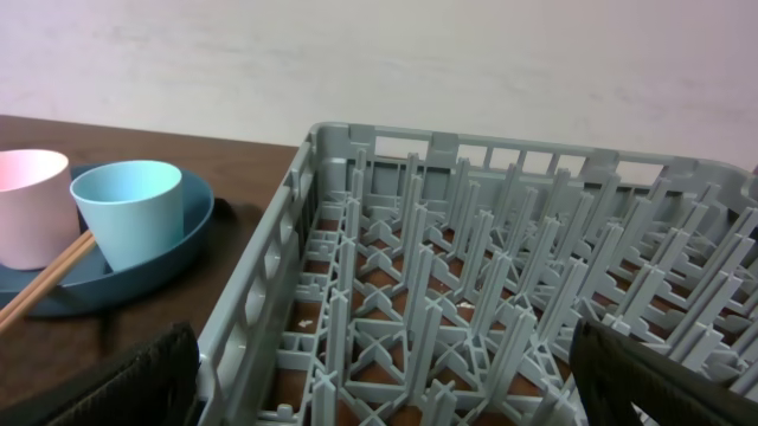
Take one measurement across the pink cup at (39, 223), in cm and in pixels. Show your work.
True size ≈ 9.9 cm
Endpoints: (39, 150), (39, 268)
Size in pixels = 268 − 150 = 118 px
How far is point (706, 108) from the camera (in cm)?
53.8
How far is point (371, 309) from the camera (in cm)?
31.6
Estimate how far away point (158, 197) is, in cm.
28.4
